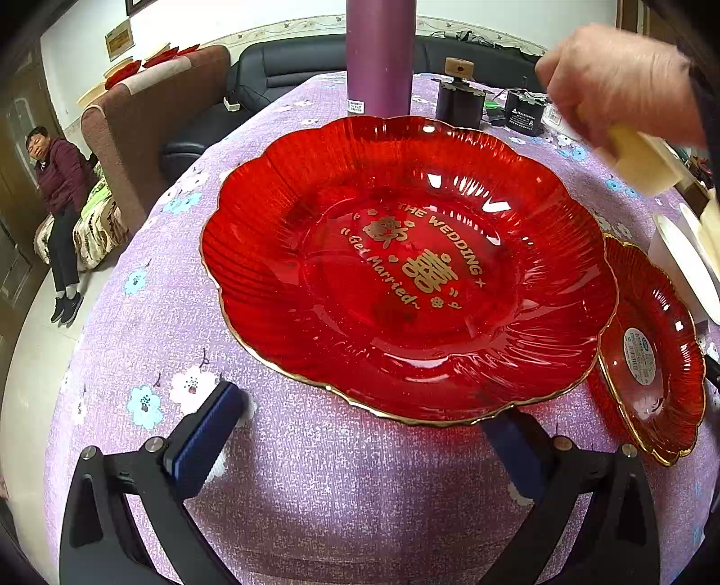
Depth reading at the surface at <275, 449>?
The z-distance from the camera to the surface at <275, 449> is 99 mm.
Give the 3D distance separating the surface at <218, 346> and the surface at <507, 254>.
The distance separating the surface at <218, 346> and the surface at <507, 254> is roughly 174 mm.
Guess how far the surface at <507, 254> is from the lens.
Seen from the camera, the surface at <507, 254> lies at a depth of 156 mm.
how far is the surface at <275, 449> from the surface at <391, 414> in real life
The surface at <391, 414> and the surface at <275, 449> are 65 mm apart.
